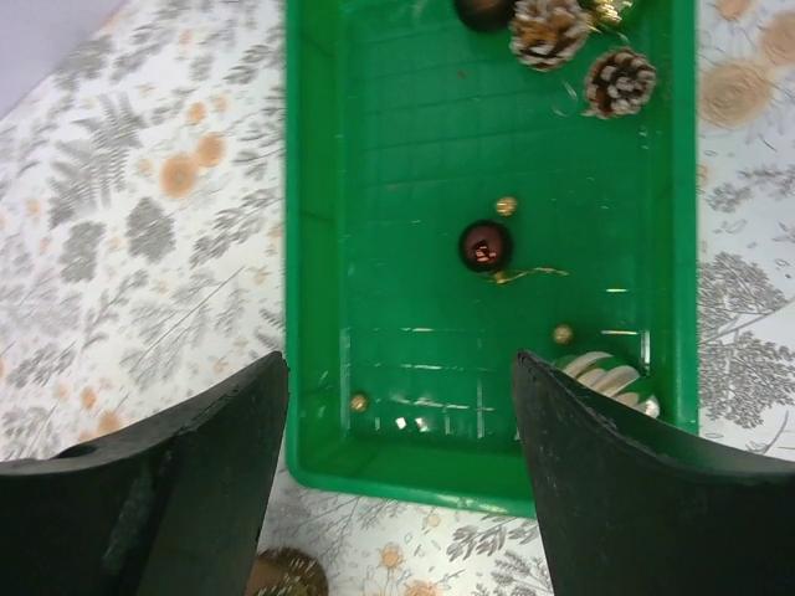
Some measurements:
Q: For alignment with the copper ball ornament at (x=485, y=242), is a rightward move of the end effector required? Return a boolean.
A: true
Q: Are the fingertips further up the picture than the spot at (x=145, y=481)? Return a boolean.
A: True.
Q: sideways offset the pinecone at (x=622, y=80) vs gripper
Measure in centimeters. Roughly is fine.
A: From here, 13cm right.
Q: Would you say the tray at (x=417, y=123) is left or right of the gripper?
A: Right, judging by the image.
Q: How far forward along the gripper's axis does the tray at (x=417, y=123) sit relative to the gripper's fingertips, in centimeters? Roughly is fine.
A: 25cm or so.
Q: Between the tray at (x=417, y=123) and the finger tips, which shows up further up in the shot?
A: The tray at (x=417, y=123) is further up in the shot.
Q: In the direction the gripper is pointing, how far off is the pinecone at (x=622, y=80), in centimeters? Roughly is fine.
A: About 19cm along the axis.
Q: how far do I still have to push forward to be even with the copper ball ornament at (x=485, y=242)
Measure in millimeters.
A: That'd be 148mm.
